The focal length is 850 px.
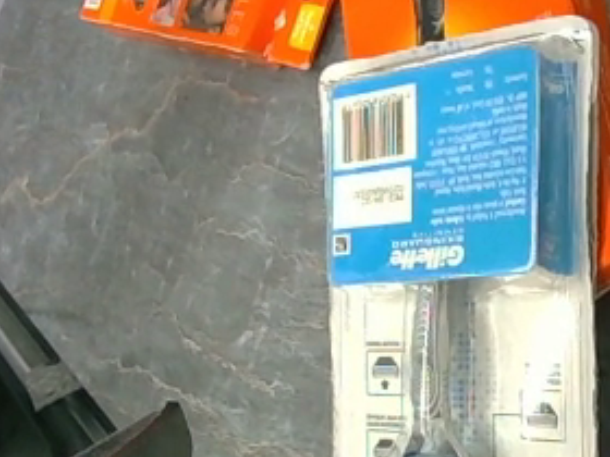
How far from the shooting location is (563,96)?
252 millimetres

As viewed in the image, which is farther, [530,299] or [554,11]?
[554,11]

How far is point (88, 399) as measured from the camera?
491 millimetres

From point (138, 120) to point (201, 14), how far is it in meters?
0.094

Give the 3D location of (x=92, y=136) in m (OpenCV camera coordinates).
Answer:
(-0.126, -0.054, 0.547)

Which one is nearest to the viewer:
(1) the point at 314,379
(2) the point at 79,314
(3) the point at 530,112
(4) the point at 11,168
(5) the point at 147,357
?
(3) the point at 530,112

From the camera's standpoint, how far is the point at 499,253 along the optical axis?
0.813 feet

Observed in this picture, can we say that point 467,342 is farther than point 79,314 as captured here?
No

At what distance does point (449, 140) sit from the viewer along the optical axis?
0.267 metres

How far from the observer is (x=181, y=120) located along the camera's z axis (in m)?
0.478

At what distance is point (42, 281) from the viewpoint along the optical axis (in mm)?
549

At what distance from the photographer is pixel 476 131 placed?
0.261 metres

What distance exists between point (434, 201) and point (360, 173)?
33 millimetres

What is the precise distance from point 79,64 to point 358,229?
0.351 m

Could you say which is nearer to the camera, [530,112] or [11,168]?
[530,112]

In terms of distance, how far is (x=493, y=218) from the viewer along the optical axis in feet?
0.826

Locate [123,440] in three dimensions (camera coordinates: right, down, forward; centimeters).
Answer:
(-2.7, 3.2, 12.9)

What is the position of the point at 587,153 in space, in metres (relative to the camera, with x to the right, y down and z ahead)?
(0.084, -0.023, 0.248)

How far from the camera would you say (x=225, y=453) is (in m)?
0.385

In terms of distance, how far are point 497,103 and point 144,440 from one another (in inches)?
6.50

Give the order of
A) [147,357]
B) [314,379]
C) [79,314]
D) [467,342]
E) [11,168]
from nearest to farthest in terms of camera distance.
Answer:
[467,342] → [314,379] → [147,357] → [79,314] → [11,168]

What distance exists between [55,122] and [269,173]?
22.9 cm

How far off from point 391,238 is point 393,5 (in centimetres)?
11.5
